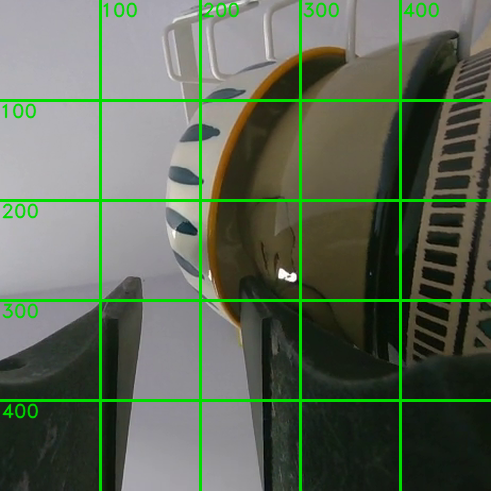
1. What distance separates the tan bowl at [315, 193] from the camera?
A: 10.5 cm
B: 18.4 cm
A
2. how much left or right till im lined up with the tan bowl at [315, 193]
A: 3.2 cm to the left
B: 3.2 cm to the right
B
